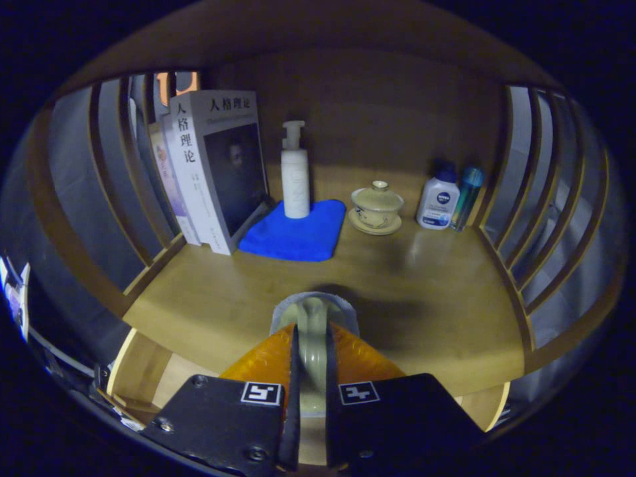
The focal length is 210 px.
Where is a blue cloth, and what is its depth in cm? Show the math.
Pixel: (287, 239)
Edge pixels: (248, 230), (340, 230)
Apparent size = 340 - 248 = 92 px
Real size ~ 13.7 cm
Depth = focal length * real size / apparent size = 210 * 13.7 / 92 = 31.3 cm
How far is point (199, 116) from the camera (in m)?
0.17
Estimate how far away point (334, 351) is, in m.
0.10
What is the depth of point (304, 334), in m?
0.13
